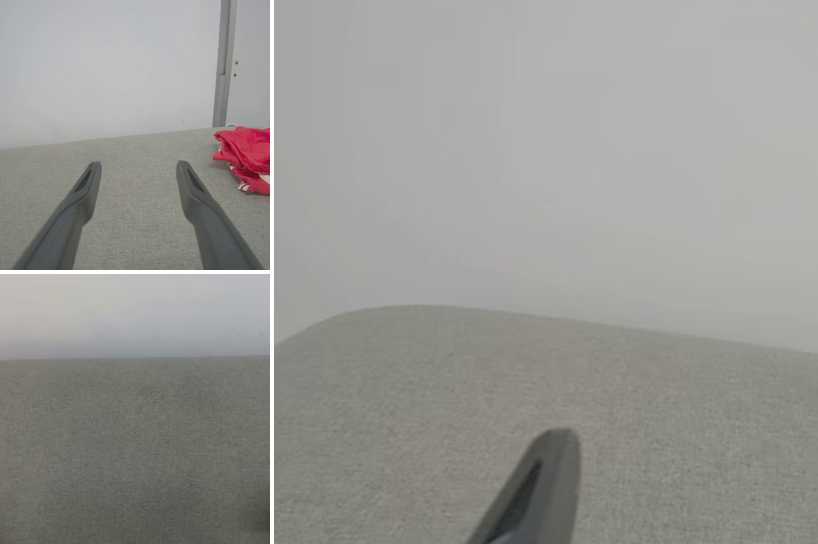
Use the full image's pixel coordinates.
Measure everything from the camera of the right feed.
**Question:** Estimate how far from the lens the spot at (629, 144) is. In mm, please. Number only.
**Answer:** 602

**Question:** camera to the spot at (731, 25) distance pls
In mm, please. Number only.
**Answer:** 544

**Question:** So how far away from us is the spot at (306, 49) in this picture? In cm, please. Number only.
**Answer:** 62.6

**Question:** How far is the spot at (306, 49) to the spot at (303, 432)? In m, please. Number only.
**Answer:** 0.355

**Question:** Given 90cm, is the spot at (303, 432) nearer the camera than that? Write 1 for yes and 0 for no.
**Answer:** 1

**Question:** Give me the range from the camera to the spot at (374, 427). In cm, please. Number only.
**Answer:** 39.1

